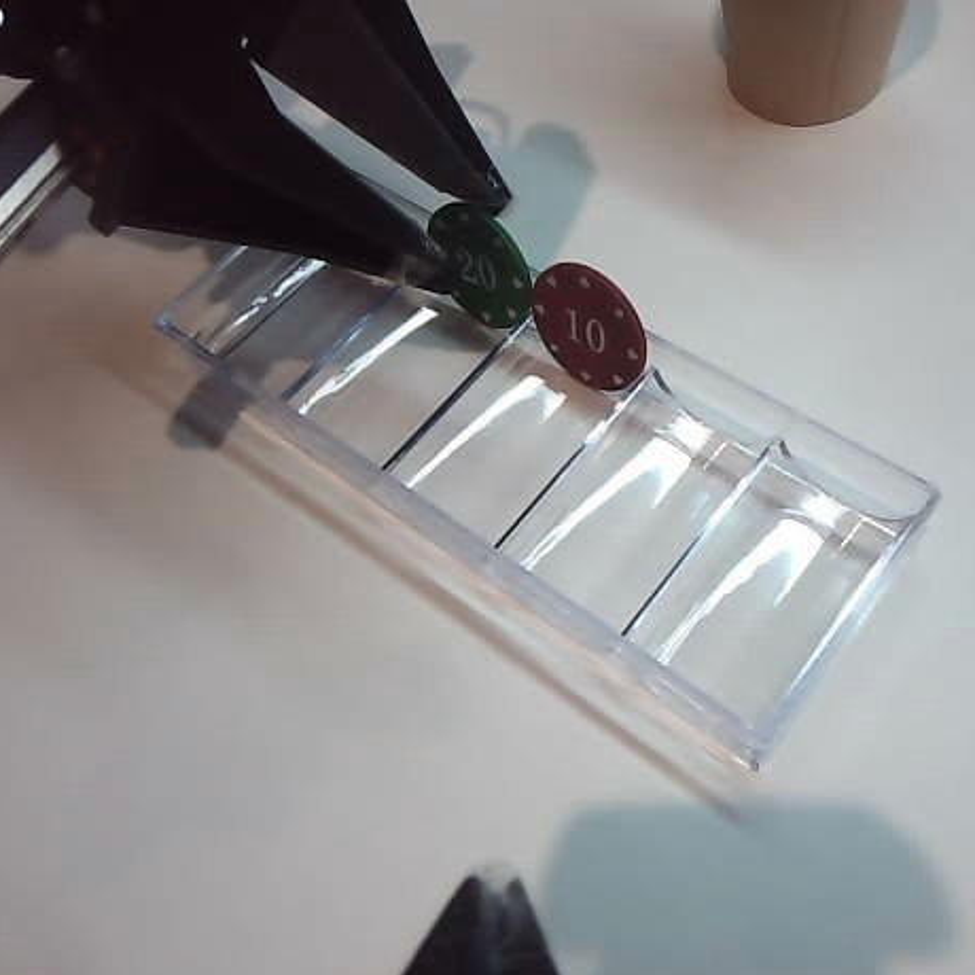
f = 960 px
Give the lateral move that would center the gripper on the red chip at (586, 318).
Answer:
right by 6 mm
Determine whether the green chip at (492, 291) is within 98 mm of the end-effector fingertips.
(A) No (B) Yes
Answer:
(A)
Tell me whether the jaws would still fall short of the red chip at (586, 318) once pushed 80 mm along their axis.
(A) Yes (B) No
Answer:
(A)
